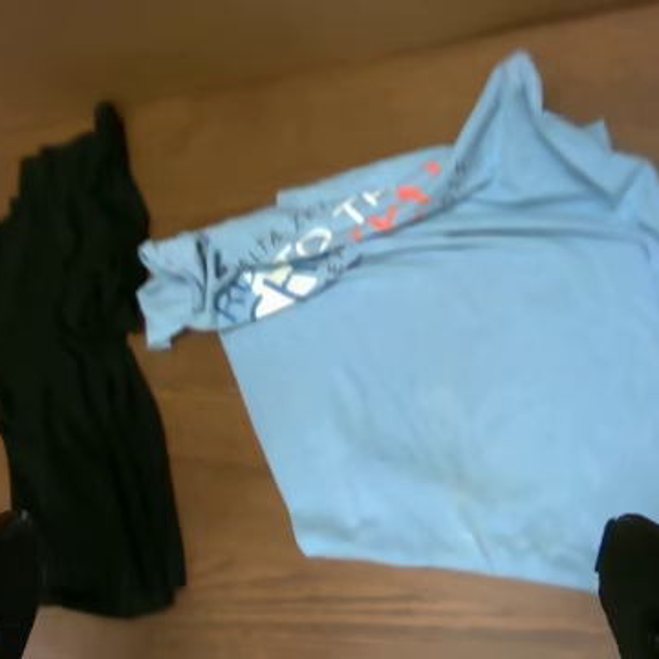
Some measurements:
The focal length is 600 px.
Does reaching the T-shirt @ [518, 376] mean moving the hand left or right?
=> Right
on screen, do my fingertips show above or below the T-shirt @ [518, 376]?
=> Below
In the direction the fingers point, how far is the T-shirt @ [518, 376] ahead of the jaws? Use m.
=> 0.37 meters
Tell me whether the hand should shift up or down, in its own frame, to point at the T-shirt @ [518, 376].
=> Down
